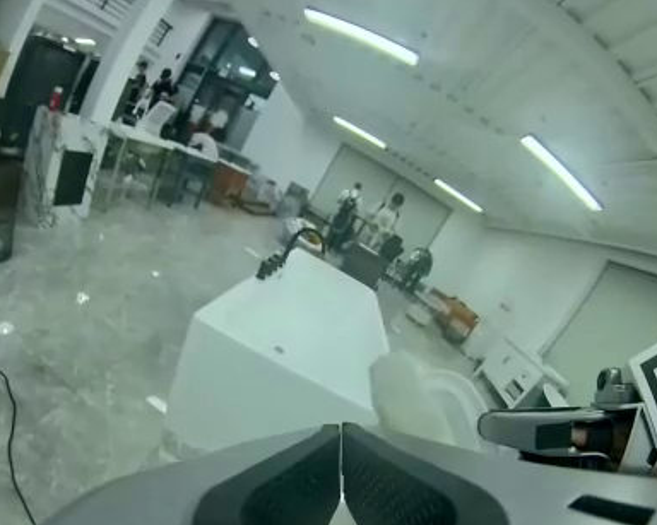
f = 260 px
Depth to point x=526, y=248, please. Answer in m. Around 4.43 m.
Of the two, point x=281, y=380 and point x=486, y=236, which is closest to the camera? Point x=281, y=380.
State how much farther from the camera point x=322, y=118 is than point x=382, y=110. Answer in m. Around 1.21 m.
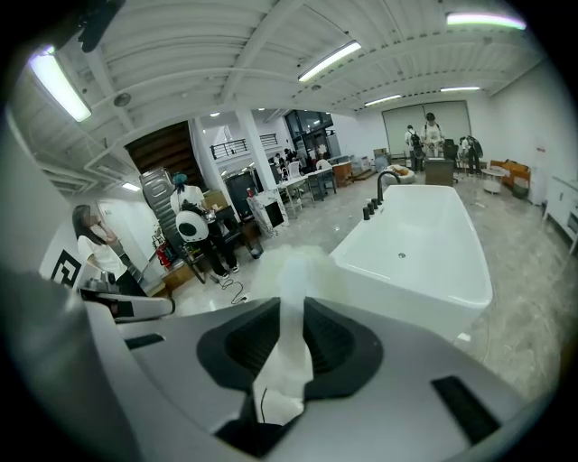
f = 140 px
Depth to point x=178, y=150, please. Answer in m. Around 2.23 m.
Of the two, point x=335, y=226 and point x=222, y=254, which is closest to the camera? Point x=222, y=254.
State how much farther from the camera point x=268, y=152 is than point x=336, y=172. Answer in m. Around 4.26 m.
